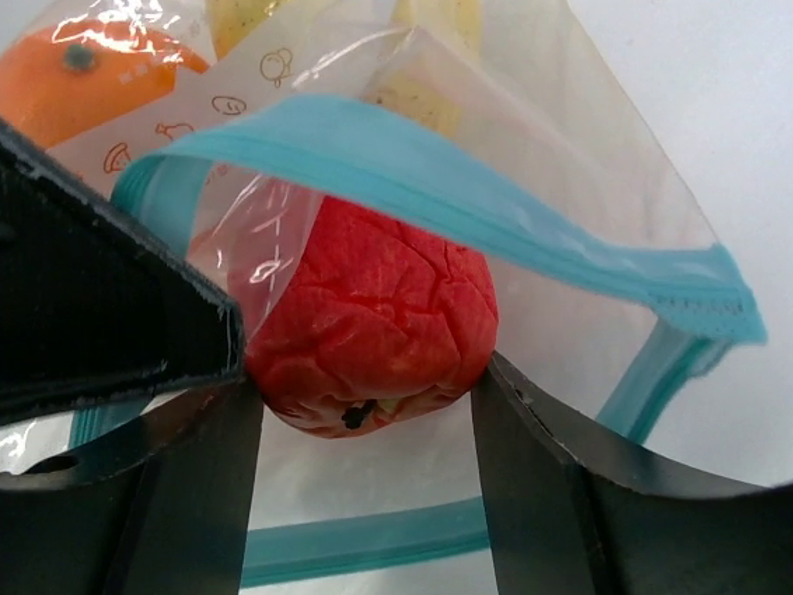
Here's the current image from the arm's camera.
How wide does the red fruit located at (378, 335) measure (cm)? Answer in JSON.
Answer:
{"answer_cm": 4.6}
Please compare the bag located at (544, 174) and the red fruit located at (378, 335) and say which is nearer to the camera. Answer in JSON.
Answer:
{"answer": "red fruit"}
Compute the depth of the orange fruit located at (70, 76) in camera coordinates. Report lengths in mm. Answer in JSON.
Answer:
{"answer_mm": 138}
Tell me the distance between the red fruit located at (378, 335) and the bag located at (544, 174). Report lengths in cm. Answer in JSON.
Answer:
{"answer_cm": 9.8}
